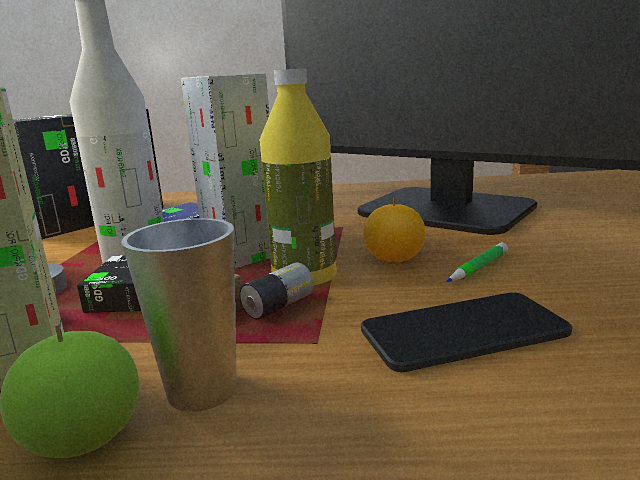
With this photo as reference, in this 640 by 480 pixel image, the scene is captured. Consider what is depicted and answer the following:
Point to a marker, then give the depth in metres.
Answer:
[478,262], 0.510 metres

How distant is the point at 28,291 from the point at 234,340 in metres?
0.142

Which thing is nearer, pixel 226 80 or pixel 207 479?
pixel 207 479

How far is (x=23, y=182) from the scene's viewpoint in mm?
348

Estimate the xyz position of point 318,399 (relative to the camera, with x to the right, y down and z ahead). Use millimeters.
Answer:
(-1, 103, 327)

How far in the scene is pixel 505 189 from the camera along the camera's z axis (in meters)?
0.840

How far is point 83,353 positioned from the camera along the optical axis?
27.5 centimetres

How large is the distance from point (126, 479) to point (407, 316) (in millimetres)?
234

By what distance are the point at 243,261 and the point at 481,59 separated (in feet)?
1.295

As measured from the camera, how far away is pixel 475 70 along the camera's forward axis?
65.2 centimetres

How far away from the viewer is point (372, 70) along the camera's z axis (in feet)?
2.433

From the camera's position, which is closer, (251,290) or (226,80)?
(251,290)

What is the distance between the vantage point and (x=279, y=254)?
1.634 ft

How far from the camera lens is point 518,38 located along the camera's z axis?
61.0cm

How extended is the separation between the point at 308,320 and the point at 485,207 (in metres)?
0.382

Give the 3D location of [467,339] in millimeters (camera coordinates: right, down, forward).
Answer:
(109, 73, 372)

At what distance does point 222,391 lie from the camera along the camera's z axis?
1.068ft

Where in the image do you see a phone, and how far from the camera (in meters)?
(461,331), 0.384 meters

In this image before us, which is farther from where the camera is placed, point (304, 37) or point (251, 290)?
point (304, 37)
